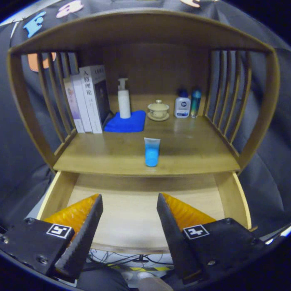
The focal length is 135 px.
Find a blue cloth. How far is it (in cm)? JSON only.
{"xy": [126, 122], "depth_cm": 50.8}
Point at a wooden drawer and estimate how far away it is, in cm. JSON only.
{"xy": [229, 195], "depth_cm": 27.7}
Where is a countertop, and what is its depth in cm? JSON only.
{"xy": [196, 151], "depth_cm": 36.4}
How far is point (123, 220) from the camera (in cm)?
30.8
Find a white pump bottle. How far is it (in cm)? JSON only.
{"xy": [123, 100], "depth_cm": 51.2}
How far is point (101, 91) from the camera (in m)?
0.45
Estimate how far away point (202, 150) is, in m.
0.37
